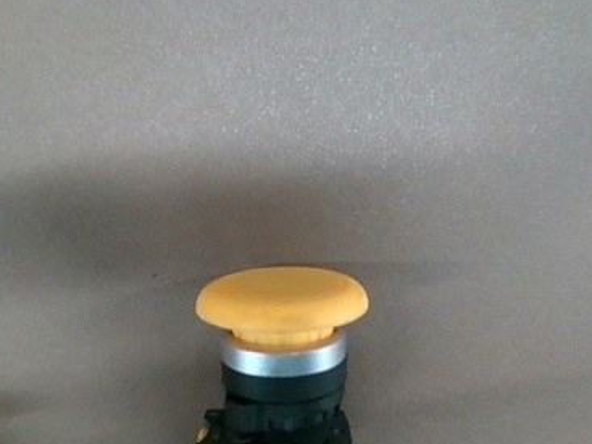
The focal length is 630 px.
the yellow cap at 284,307 long side (m) = 0.041
